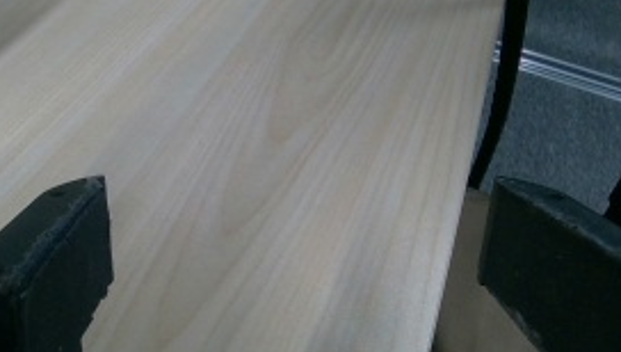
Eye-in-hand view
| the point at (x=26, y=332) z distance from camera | 2.5 inches |
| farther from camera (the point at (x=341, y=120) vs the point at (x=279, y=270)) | the point at (x=341, y=120) |
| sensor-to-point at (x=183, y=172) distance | 6.6 inches |
